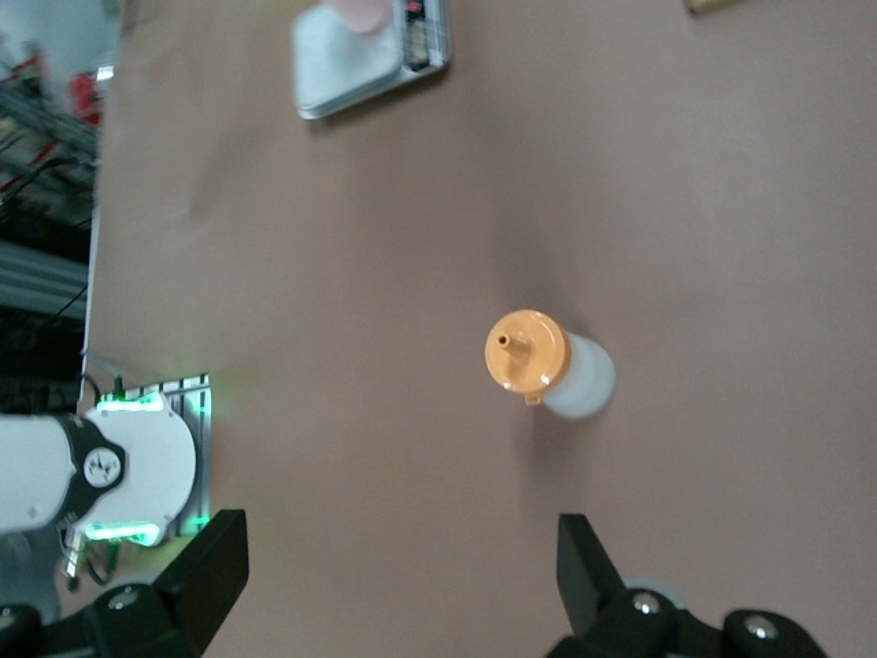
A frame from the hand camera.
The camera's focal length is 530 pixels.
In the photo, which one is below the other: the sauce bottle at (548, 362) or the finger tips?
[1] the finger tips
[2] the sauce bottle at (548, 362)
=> [1]
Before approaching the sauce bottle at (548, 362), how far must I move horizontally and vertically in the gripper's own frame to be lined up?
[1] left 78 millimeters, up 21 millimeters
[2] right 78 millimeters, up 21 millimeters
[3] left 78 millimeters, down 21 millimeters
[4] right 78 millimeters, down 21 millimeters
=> [2]
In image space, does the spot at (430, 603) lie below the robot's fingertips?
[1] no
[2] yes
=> [2]
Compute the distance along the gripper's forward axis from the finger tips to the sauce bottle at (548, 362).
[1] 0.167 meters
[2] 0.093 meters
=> [1]
